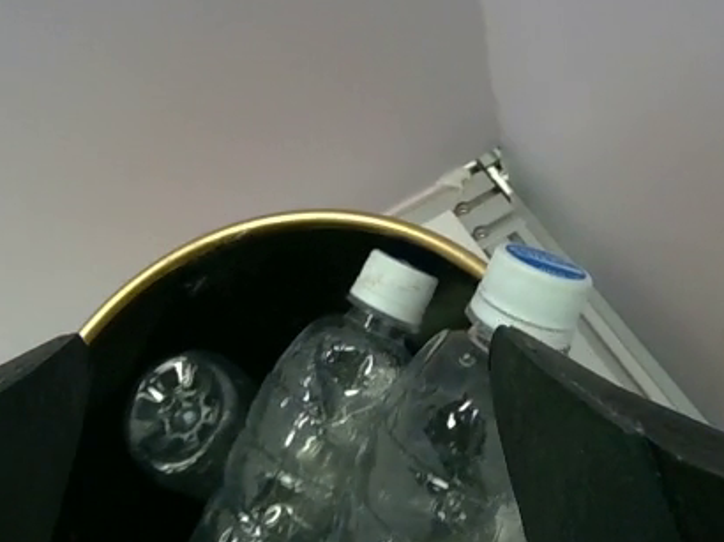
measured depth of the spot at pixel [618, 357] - 20.4 inches
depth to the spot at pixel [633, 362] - 20.1 inches
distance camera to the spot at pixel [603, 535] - 3.7 inches
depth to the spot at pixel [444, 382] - 9.3 inches
